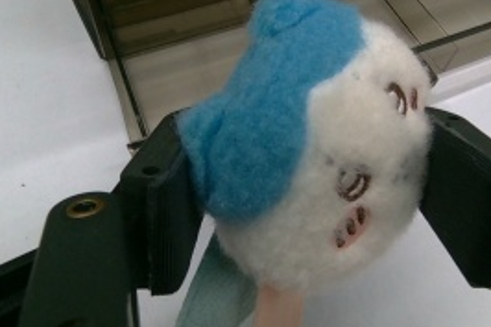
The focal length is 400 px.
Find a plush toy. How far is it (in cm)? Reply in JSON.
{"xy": [305, 139], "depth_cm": 7.0}
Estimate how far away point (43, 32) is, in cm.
19.9
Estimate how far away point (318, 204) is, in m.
0.075
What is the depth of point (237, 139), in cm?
7.2
